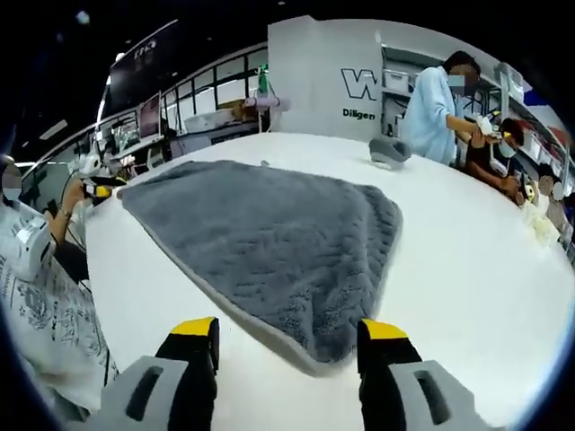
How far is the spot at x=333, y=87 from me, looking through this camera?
approximately 199.1 centimeters

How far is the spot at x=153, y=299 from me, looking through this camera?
approximately 16.3 centimeters

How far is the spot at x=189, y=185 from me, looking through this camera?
approximately 40.4 centimeters

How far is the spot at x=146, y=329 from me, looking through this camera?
approximately 13.3 centimeters

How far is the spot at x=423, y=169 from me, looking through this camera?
approximately 56.6 centimeters

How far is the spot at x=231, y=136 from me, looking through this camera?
approximately 221.9 centimeters

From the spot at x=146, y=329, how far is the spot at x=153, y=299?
approximately 3.9 centimeters

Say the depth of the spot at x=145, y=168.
approximately 198.7 centimeters

